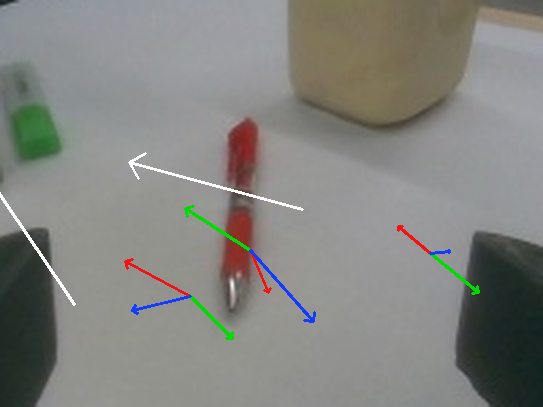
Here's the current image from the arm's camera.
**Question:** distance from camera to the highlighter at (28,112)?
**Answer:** 33.3 cm

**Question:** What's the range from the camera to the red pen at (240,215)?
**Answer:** 25.6 cm

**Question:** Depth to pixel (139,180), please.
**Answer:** 29.9 cm

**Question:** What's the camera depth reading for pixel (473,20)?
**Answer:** 33.3 cm

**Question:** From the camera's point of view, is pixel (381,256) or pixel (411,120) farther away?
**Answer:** pixel (411,120)

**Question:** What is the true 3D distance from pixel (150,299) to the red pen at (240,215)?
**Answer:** 5.4 cm

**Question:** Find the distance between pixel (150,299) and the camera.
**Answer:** 23.0 cm

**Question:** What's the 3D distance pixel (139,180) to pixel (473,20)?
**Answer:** 19.7 cm

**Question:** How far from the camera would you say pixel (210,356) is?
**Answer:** 20.8 cm

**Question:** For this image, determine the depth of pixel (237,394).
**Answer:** 19.5 cm

